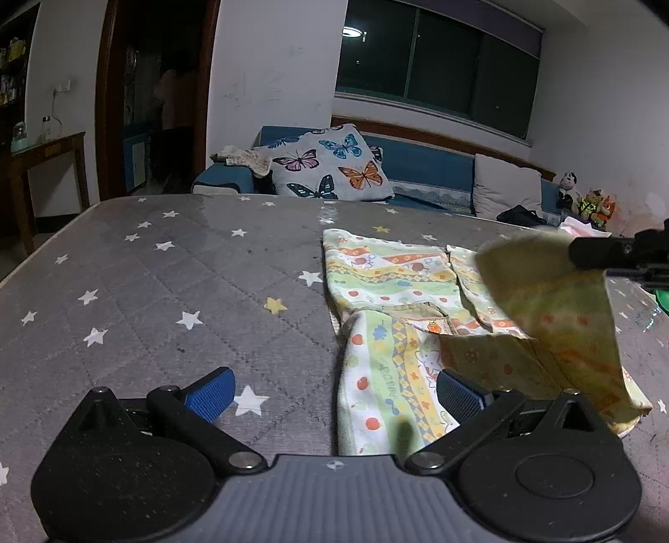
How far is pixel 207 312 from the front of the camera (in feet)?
0.841

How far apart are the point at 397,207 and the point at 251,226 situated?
0.299 metres

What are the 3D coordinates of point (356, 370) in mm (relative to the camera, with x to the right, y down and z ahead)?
(14, 65, 198)

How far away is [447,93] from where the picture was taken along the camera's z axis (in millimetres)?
2424

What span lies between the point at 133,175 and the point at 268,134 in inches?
73.10

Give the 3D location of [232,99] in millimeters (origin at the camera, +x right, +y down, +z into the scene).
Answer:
(-638, -1100, 1685)

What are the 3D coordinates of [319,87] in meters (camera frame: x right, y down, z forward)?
(-0.094, -1.173, 1.736)

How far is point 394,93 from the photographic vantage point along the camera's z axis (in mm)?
2399

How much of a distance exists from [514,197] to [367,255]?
6.519 feet

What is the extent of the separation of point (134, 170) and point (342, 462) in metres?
3.426

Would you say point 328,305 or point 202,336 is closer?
point 202,336

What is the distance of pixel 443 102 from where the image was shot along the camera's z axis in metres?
2.465

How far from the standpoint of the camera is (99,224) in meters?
0.398

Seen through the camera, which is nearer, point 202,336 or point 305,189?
point 202,336

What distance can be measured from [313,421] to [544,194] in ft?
8.427

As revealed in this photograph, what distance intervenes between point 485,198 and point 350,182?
995 mm

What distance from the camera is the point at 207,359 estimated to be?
0.685 ft

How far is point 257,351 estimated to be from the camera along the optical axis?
22.4cm

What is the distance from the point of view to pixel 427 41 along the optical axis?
2147 millimetres

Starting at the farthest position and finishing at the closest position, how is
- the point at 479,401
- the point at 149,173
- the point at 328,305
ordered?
the point at 149,173, the point at 328,305, the point at 479,401

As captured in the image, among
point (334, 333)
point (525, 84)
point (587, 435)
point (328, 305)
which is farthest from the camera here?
point (525, 84)

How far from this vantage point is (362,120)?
2.071 m

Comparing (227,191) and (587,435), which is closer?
(587,435)
